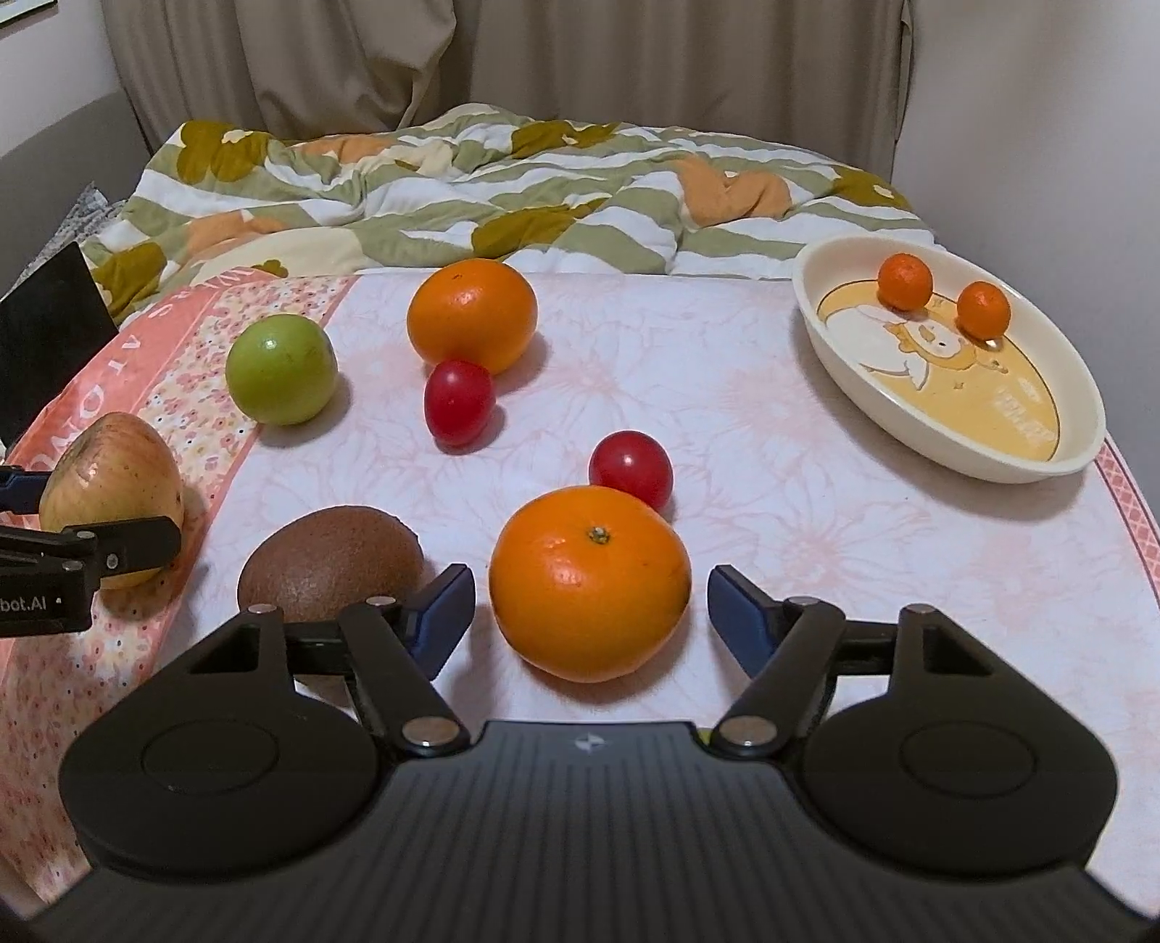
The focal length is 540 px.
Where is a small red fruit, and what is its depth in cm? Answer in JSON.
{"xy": [630, 463], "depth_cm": 18.1}
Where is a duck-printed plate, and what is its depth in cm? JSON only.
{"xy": [1008, 410], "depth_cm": 23.1}
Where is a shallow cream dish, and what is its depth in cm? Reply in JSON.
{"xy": [831, 263], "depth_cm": 28.6}
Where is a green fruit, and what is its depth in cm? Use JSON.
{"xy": [280, 368], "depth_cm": 20.1}
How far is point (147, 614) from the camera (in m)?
0.159
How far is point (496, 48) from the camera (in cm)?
105.3
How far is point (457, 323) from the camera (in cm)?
22.0
